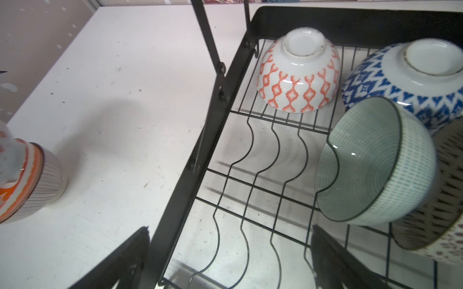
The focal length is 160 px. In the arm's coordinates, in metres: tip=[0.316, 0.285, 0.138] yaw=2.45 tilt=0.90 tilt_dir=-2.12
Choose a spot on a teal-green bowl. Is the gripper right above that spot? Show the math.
Teal-green bowl: pixel (371, 162)
Spot straight below the gripper: (248, 228)
Offset right in the picture: about 0.129 m
Offset up in the picture: about 0.059 m
Picture right, in the arm's axes = (cos(yaw), sin(yaw)) = (cos(2.45), sin(2.45)) = (-0.770, 0.638)
Picture up, in the arm's axes = (-sin(yaw), cos(yaw)) = (-0.638, -0.770)
Move = offset right * picture right + offset up * picture up = 0.129 * (-0.770, 0.638) + 0.059 * (-0.638, -0.770) = (-0.137, 0.037) m
Goal = tip + move = (0.316, 0.285) + (-0.137, 0.037) = (0.179, 0.322) m
Distance to move = sqrt((-0.137)^2 + 0.037^2) = 0.142 m
Lined up (within 0.02 m)? 0.142 >= 0.02, so no
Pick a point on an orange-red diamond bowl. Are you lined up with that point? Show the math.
Orange-red diamond bowl: pixel (298, 75)
Spot straight below the gripper: (248, 228)
Offset right in the picture: about 0.071 m
Offset up in the picture: about 0.157 m
Picture right, in the arm's axes = (cos(yaw), sin(yaw)) = (cos(2.45), sin(2.45)) = (-0.770, 0.638)
Picture up, in the arm's axes = (-sin(yaw), cos(yaw)) = (-0.638, -0.770)
Move = offset right * picture right + offset up * picture up = 0.071 * (-0.770, 0.638) + 0.157 * (-0.638, -0.770) = (-0.155, -0.076) m
Goal = tip + move = (0.316, 0.285) + (-0.155, -0.076) = (0.161, 0.209) m
Distance to move = sqrt((-0.155)^2 + (-0.076)^2) = 0.173 m
Lined up (within 0.02 m)? 0.173 >= 0.02, so no
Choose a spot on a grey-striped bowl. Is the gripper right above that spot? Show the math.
Grey-striped bowl: pixel (47, 175)
Spot straight below the gripper: (248, 228)
Offset right in the picture: about -0.290 m
Offset up in the picture: about 0.062 m
Picture right, in the arm's axes = (cos(yaw), sin(yaw)) = (cos(2.45), sin(2.45)) = (-0.770, 0.638)
Picture up, in the arm's axes = (-sin(yaw), cos(yaw)) = (-0.638, -0.770)
Move = offset right * picture right + offset up * picture up = -0.290 * (-0.770, 0.638) + 0.062 * (-0.638, -0.770) = (0.184, -0.233) m
Goal = tip + move = (0.316, 0.285) + (0.184, -0.233) = (0.500, 0.052) m
Distance to move = sqrt(0.184^2 + (-0.233)^2) = 0.297 m
Lined up (within 0.02 m)? 0.297 >= 0.02, so no
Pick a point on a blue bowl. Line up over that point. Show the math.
Blue bowl: pixel (405, 80)
Spot straight below the gripper: (248, 228)
Offset right in the picture: about 0.170 m
Offset up in the picture: about 0.130 m
Picture right, in the arm's axes = (cos(yaw), sin(yaw)) = (cos(2.45), sin(2.45)) = (-0.770, 0.638)
Picture up, in the arm's axes = (-sin(yaw), cos(yaw)) = (-0.638, -0.770)
Move = offset right * picture right + offset up * picture up = 0.170 * (-0.770, 0.638) + 0.130 * (-0.638, -0.770) = (-0.214, 0.008) m
Goal = tip + move = (0.316, 0.285) + (-0.214, 0.008) = (0.102, 0.293) m
Distance to move = sqrt((-0.214)^2 + 0.008^2) = 0.214 m
Already lined up (within 0.02 m)? 0.214 >= 0.02, so no
